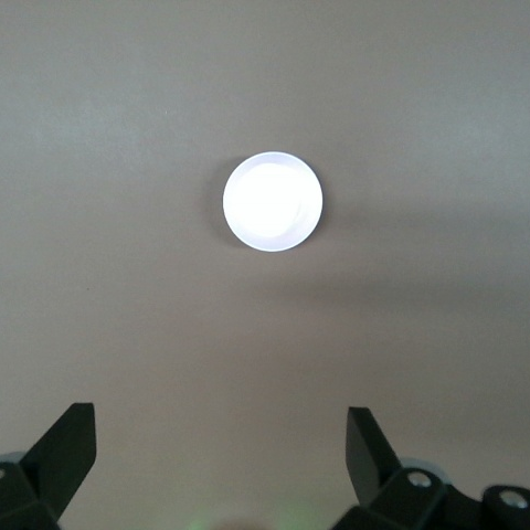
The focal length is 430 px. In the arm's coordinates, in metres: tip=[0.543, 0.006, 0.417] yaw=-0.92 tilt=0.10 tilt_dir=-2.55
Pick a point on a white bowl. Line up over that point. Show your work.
White bowl: at (274, 202)
Where the gripper would land: (242, 257)
Error right in the image ≈ 0.042 m
Error up in the image ≈ 0.072 m
Image right, in the arm's axes = (cos(yaw), sin(yaw)) = (cos(-0.92), sin(-0.92)) = (0.606, -0.796)
Image up, in the arm's axes = (-sin(yaw), cos(yaw)) = (0.796, 0.606)
Move = error right × image right + error up × image up = 0.042 × (0.606, -0.796) + 0.072 × (0.796, 0.606) = (0.083, 0.010) m
Goal = tip + move = (0.543, 0.006) + (0.083, 0.010) = (0.626, 0.016) m
Distance to move = √(0.083² + 0.010²) = 0.084 m
Lined up to begin with (within 0.02 m)? 0.084 ≥ 0.02, so no
